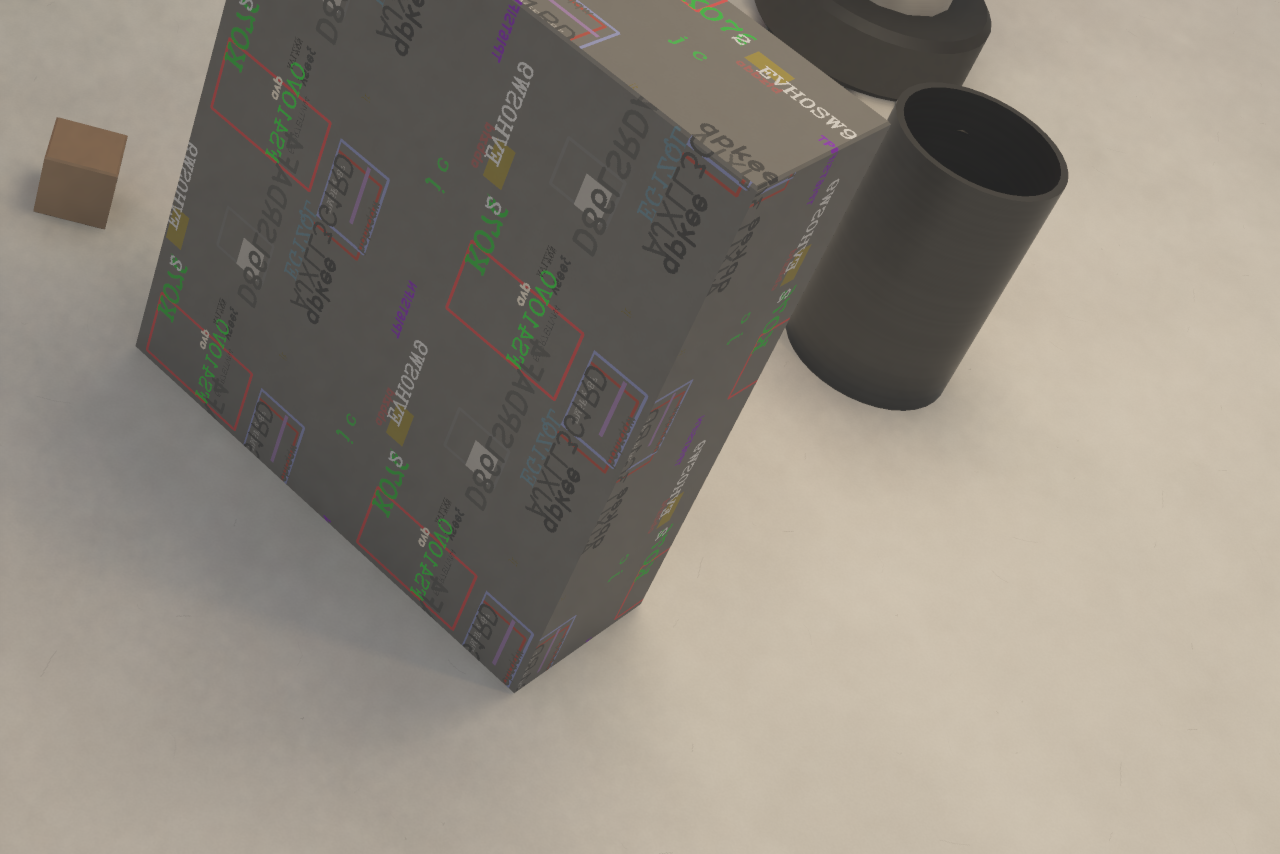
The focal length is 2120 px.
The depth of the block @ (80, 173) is 28.0 inches.
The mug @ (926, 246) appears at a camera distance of 30.0 inches.
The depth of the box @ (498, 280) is 22.9 inches.
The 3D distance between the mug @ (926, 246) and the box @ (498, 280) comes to 9.1 inches.
